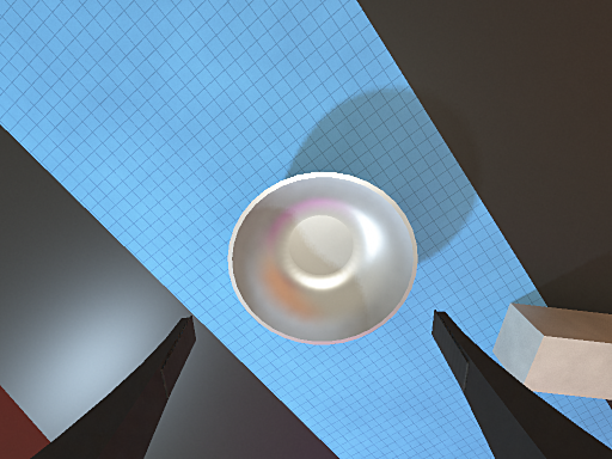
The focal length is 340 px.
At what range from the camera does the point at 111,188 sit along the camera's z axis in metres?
0.26

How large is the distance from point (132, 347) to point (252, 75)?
0.26m

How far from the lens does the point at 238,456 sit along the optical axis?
1.170ft

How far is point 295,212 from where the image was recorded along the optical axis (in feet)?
0.86

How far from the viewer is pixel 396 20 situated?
0.22 metres

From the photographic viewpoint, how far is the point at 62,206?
0.879 ft

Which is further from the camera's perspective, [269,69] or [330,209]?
[330,209]

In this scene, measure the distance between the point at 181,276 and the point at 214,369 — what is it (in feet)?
0.33

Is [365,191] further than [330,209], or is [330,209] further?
[330,209]

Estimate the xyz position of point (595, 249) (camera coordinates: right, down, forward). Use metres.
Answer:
(0.232, 0.016, 0.273)

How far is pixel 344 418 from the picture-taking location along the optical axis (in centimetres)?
33.7

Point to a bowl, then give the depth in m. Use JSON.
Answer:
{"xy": [323, 258], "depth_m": 0.275}

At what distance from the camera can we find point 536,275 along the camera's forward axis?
281mm

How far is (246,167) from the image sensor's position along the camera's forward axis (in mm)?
255

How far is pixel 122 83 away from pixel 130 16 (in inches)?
1.67

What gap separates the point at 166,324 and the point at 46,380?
0.463 feet

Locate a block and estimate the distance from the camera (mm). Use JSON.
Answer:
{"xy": [557, 350], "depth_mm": 252}

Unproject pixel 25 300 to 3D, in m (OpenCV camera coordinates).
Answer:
(-0.244, 0.062, 0.298)
